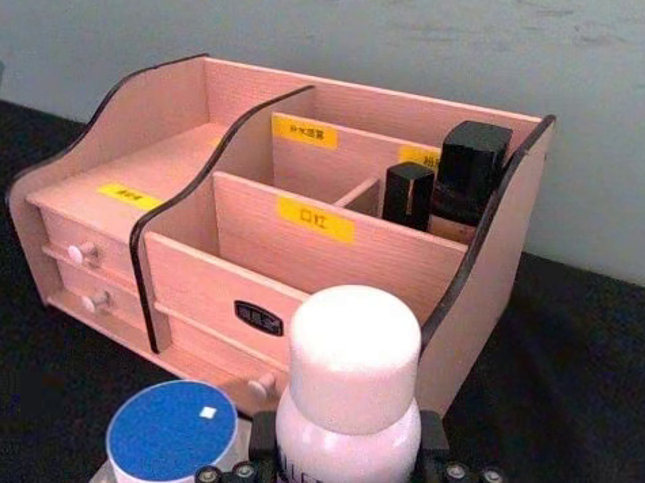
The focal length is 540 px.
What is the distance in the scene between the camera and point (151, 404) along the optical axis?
0.231 meters

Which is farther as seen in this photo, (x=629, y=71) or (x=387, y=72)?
(x=387, y=72)

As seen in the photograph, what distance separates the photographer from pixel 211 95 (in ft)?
1.464

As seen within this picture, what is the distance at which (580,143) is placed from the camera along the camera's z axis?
1.314 feet

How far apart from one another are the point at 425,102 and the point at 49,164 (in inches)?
9.71

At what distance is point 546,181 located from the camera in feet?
1.398

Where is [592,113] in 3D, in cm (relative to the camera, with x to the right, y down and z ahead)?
(19.5, -9.2, 38.8)

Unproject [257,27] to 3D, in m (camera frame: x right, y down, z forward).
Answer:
(-0.061, -0.199, 0.505)

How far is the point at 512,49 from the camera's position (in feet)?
1.303

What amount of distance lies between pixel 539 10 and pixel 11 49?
0.673m

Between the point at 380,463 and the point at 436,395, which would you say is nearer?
the point at 380,463

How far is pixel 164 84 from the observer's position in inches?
16.10

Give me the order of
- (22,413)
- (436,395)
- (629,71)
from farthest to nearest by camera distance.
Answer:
(629,71)
(22,413)
(436,395)

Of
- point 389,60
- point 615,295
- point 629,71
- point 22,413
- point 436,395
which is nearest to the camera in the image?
point 436,395

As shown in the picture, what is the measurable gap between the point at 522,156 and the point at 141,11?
46.7 centimetres

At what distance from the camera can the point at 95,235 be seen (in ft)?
1.038

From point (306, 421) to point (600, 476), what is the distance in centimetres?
20.8

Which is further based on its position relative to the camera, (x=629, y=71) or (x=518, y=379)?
(x=629, y=71)

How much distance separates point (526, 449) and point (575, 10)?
0.947 feet

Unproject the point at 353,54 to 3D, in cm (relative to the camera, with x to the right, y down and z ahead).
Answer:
(2.7, -16.0, 46.6)

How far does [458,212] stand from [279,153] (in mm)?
146

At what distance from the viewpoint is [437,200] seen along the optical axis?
0.268 meters

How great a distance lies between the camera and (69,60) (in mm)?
669
